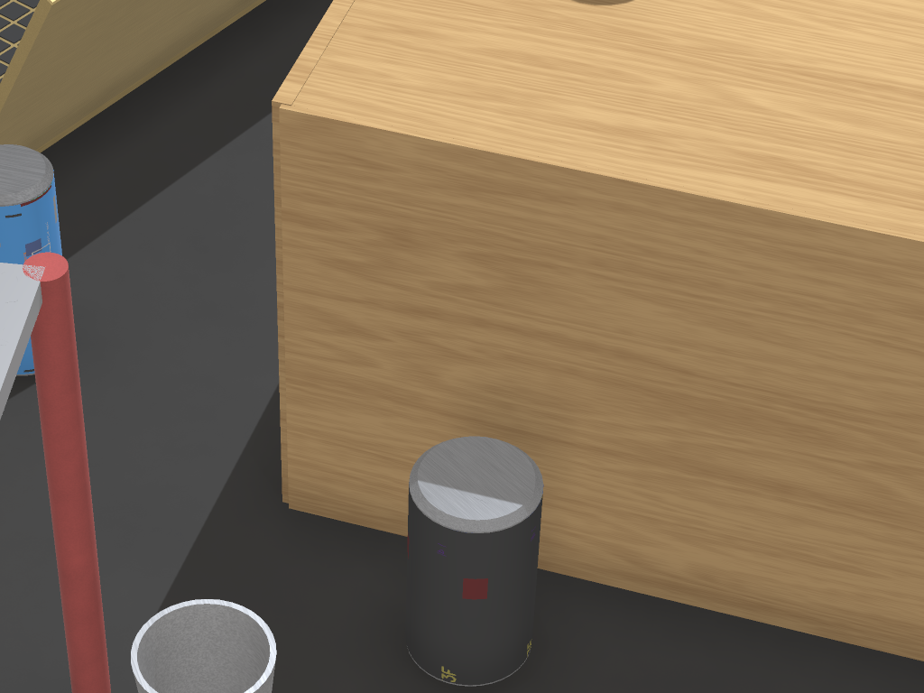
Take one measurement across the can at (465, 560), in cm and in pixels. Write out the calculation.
Real size ≈ 6.5 cm
Opposite edges: (407, 558), (537, 563)
Apparent size = √((537 - 407)² + (563 - 558)²) = 130 px
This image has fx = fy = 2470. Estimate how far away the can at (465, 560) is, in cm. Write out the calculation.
Depth = focal length × real size / apparent size = 2470 × 6.5 / 130 = 123.5 cm
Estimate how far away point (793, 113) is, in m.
1.186
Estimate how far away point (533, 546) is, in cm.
121.9
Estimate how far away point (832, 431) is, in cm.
120.6
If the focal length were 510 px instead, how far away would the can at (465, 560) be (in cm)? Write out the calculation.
Depth = focal length × real size / apparent size = 510 × 6.5 / 130 = 25.5 cm
